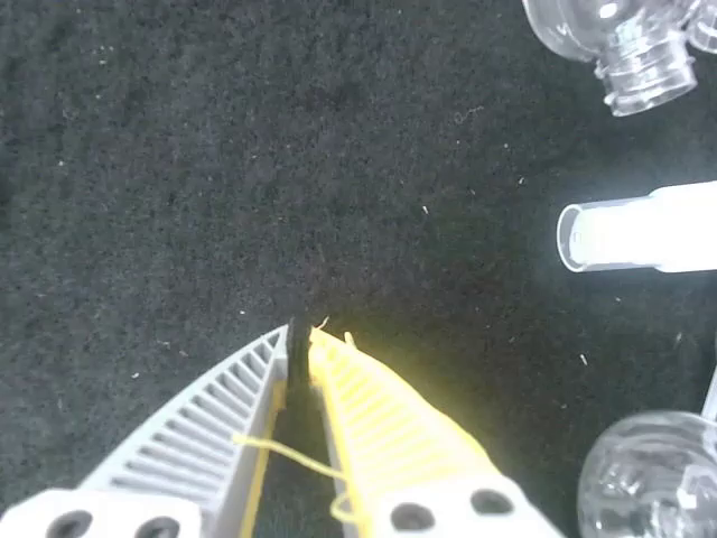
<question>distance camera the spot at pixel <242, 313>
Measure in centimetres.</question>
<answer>15.0</answer>
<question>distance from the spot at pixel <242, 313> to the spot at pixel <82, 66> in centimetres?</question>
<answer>8.8</answer>
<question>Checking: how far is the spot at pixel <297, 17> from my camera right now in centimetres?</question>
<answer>15.7</answer>
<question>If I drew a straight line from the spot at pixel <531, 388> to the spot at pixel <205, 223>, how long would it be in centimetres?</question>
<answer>10.8</answer>
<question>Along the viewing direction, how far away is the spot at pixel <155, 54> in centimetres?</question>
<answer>15.4</answer>
